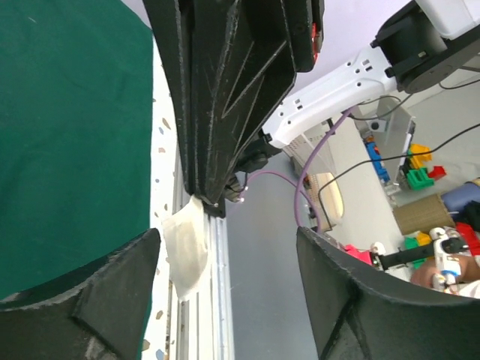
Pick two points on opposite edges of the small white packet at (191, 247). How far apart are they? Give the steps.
True size ≈ 1.7 cm
Endpoints: (166, 251), (206, 246)
Size in pixels = √((206 − 166)² + (251 − 246)²) = 40 px
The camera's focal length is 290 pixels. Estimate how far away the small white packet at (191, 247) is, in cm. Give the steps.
Depth = focal length × true size / size in pixels = 290 × 1.7 / 40 = 12.3 cm
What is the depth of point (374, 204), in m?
2.295
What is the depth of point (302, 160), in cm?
100.6
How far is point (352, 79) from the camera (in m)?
0.395
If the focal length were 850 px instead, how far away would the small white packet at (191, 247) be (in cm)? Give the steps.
Depth = focal length × true size / size in pixels = 850 × 1.7 / 40 = 36.1 cm
